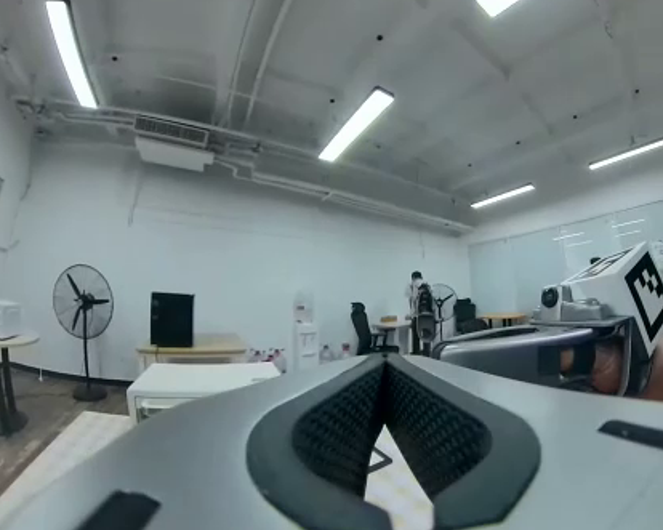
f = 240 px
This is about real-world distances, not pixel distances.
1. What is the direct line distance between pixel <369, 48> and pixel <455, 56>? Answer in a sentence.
Pixel <369, 48> and pixel <455, 56> sit about 0.93m from each other.
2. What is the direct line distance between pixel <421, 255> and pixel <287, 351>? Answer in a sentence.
Pixel <421, 255> and pixel <287, 351> sit about 3.10m from each other.
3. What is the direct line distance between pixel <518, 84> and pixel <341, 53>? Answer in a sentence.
Pixel <518, 84> and pixel <341, 53> sit about 2.13m from each other.
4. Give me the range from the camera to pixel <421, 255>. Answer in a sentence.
The camera sees pixel <421, 255> at a depth of 4.69m.
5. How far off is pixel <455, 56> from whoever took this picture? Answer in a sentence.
Relative to the camera, pixel <455, 56> sits at a depth of 1.74m.
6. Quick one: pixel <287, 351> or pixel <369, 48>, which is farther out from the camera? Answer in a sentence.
Comparing pixel <287, 351> and pixel <369, 48>, the more distant object is pixel <287, 351>.
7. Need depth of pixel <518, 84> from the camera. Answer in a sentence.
Pixel <518, 84> appears at a camera distance of 1.83m.
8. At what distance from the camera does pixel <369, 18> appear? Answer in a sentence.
The camera is separated from pixel <369, 18> by 1.52m.
